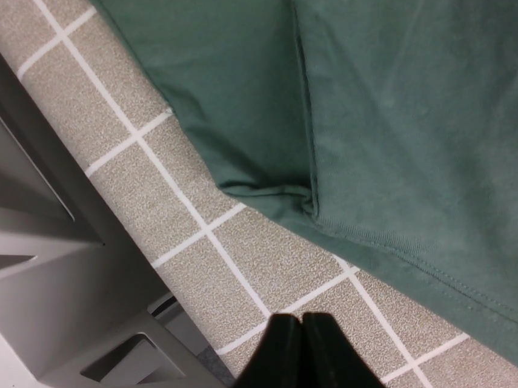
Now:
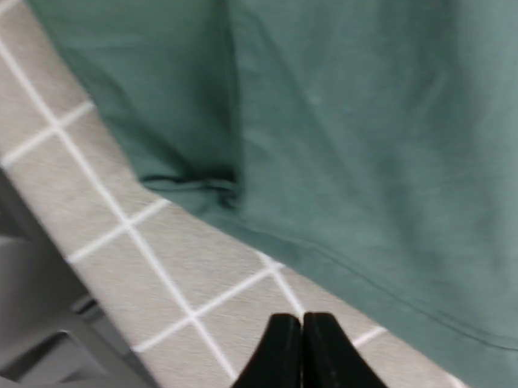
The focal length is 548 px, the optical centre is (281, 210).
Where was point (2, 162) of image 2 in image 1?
[88, 171]
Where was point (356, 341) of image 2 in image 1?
[438, 348]
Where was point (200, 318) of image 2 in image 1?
hidden
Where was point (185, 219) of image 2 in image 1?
[262, 224]
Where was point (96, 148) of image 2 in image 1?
[173, 158]
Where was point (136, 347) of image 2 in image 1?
[219, 350]
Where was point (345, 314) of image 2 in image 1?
[427, 320]
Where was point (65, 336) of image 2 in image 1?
[144, 338]
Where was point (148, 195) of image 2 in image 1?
[226, 200]
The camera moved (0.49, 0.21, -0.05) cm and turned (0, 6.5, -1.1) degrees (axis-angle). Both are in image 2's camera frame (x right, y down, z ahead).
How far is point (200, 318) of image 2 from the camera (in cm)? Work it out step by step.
In image 1: hidden, so can't triangulate
Depth by eye ≈ 24.6 cm
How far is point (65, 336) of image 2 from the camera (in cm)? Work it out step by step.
In image 1: (144, 338)
Lens distortion: small
Without the rotation = (144, 338) rotated by (0, -6.5, 1.1) degrees = (73, 339)
Disparity in x = 73 - 65 = 8 px, too small to triangulate
Depth by eye ≈ 50.4 cm
